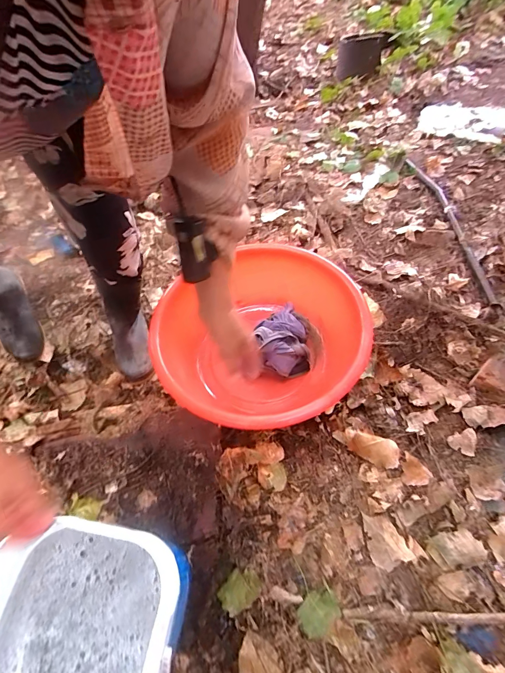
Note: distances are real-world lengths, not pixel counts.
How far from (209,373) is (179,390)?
170 millimetres

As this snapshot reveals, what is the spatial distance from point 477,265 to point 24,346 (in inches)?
49.79

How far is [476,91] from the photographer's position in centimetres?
158.3

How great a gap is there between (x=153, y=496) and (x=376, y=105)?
181.8 cm

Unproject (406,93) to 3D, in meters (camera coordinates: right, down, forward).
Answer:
(0.711, -1.122, 1.626)

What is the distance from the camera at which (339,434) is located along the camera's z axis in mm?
790

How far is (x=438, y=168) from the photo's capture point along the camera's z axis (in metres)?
1.323

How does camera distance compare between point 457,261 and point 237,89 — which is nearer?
point 237,89

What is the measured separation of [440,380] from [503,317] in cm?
29.4

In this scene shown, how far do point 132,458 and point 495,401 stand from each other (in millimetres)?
813

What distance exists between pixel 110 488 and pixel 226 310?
1.609 ft

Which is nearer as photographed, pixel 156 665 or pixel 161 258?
pixel 156 665

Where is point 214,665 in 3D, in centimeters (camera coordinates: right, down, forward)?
(-6.4, 55.5, 59.3)

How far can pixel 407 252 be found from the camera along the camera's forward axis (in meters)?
1.076

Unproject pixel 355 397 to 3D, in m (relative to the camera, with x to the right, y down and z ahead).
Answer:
(0.243, 0.143, 0.827)

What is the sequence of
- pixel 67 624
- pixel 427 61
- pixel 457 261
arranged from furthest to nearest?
pixel 427 61
pixel 457 261
pixel 67 624

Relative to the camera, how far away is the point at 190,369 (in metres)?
0.847

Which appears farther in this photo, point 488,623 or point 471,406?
point 471,406

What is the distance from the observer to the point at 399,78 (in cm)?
171.5

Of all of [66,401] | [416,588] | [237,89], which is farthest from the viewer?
[66,401]

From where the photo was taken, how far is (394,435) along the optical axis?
0.782m

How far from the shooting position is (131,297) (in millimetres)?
843

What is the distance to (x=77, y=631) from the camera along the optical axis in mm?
472
